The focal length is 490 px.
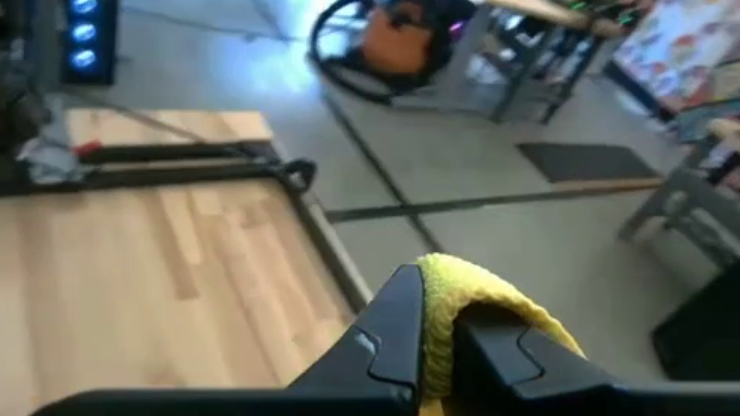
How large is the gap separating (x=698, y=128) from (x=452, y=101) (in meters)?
2.554

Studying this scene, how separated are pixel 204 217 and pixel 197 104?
69.72 inches

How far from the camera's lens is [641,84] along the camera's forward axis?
4.588 metres

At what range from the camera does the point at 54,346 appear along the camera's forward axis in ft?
1.650

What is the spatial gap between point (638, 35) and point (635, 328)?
351.4cm

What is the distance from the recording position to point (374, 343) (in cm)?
6.8

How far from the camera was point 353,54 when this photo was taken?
312.5 cm

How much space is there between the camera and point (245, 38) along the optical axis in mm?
2956

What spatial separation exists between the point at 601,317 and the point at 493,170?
102.5cm

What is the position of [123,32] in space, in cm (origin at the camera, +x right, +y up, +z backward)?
(-125.7, 89.9, -253.7)

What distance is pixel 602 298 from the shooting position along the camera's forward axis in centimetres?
229.1

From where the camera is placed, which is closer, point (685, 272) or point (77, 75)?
point (77, 75)

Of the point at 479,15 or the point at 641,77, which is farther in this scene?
the point at 641,77

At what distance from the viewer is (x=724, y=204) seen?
2323 mm

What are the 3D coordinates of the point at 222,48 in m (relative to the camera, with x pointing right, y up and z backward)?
(-0.821, 0.892, -2.772)

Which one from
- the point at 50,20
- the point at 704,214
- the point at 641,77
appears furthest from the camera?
the point at 641,77

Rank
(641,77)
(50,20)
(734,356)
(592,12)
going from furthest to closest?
(641,77)
(592,12)
(734,356)
(50,20)

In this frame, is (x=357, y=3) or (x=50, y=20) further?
(x=357, y=3)

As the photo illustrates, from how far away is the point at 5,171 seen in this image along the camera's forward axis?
0.595 m

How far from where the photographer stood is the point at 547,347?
2.64 inches

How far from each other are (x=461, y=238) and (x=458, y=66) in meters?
1.355

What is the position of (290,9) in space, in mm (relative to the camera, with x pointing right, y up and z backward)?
(-557, 1395, -3466)

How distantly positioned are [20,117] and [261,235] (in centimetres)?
31.6
